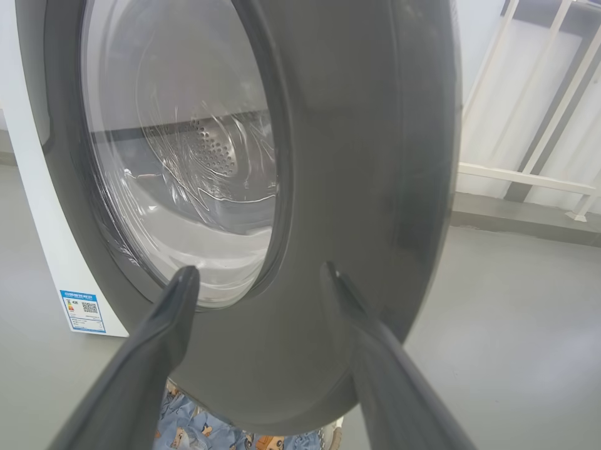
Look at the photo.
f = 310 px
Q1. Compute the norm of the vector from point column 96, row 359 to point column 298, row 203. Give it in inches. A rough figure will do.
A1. 24in or so.

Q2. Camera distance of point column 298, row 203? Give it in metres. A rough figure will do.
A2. Roughly 0.15m.

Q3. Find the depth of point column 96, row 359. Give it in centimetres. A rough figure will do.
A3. Depth: 54cm.

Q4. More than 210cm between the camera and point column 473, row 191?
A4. No

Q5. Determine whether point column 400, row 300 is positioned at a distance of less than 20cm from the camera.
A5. Yes

